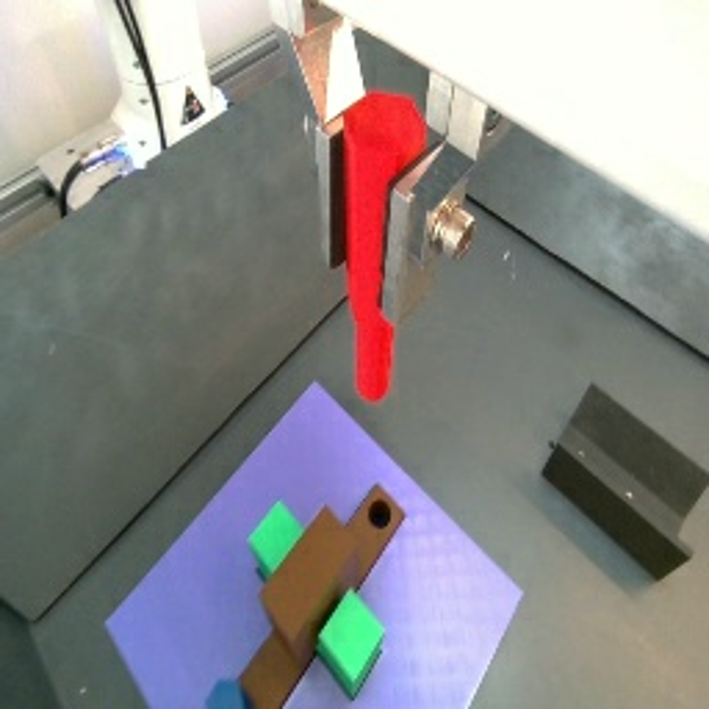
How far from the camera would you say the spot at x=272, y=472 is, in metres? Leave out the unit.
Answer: 0.387
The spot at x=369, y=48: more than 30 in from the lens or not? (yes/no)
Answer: No
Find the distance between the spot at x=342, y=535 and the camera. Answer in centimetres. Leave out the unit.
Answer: 27.8
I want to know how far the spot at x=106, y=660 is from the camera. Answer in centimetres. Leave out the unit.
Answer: 36.5
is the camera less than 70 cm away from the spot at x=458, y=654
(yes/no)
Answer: Yes
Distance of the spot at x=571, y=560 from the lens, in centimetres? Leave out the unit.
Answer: 40.1
